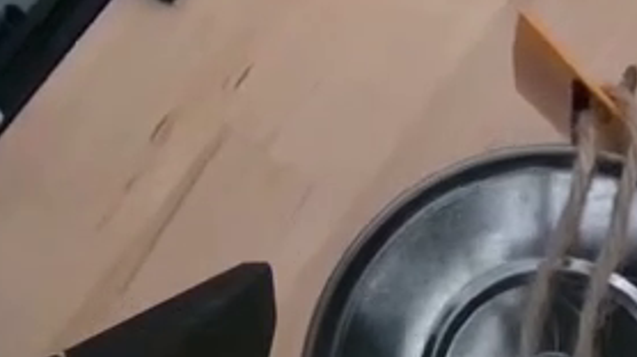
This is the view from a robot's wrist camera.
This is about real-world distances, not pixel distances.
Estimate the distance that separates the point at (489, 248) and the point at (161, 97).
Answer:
0.156 m
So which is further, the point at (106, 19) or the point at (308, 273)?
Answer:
The point at (106, 19)
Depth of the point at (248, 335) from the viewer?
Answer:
0.100 m
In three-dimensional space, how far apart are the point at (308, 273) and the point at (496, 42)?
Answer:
0.084 m
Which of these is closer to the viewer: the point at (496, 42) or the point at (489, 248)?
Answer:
The point at (489, 248)
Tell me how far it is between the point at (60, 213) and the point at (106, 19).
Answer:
0.061 m
